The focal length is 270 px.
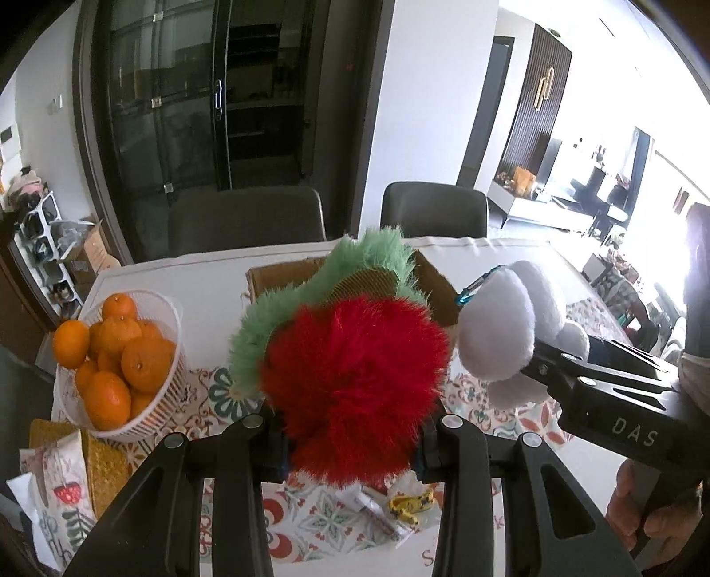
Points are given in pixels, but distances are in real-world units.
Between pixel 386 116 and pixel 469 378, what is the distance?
1273mm

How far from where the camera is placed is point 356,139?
127.8 cm

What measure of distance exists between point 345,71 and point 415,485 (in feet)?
5.440

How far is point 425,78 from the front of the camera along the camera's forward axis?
0.988 metres

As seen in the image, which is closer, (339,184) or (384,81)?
(384,81)

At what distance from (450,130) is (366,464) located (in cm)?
163.6

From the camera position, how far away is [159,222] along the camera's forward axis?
1.290 m

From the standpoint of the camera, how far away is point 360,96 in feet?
3.630

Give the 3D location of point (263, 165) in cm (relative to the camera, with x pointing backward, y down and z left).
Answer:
(-268.8, -153.2, 99.6)

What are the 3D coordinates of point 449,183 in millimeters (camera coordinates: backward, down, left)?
(-1509, -739, -607)

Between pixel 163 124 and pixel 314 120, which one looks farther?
pixel 314 120

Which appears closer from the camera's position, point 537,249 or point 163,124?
point 537,249

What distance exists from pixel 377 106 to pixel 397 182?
76.3cm

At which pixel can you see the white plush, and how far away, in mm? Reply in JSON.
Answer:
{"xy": [502, 333], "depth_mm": 99}

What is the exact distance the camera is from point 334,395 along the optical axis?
7.3 cm

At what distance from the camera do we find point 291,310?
0.311 ft

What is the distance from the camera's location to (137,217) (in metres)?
1.207

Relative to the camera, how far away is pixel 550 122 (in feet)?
6.174
